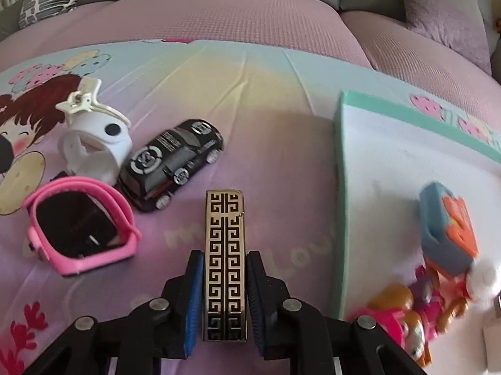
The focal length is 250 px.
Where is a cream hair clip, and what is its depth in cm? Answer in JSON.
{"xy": [79, 99], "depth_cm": 14.8}
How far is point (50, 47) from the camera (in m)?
0.378
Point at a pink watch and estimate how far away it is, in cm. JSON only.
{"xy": [83, 225], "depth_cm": 11.0}
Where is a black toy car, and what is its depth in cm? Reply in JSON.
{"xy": [173, 161], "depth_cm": 13.8}
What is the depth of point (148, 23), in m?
0.357
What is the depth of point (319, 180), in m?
0.152
